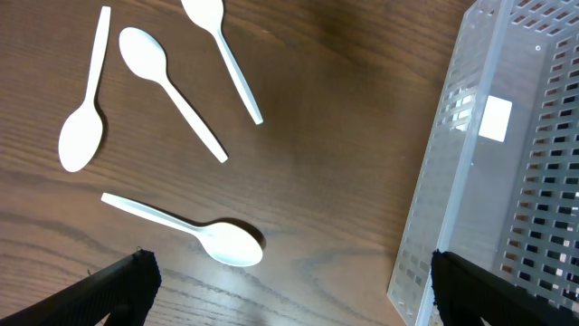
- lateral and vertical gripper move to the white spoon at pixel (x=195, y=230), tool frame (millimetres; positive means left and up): 93, -112
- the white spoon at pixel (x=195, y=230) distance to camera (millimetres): 286
